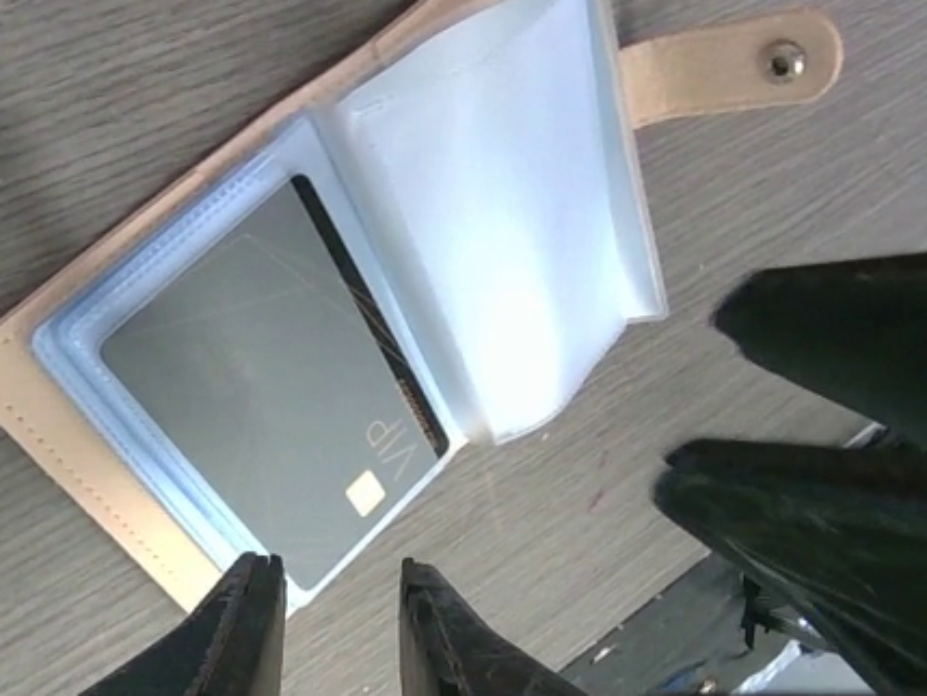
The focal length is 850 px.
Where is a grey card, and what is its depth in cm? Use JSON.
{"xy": [264, 362], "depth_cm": 17.6}
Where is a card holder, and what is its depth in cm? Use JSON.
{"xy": [394, 275], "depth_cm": 18.6}
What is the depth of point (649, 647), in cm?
35.1
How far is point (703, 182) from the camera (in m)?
0.251
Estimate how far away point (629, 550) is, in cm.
31.2
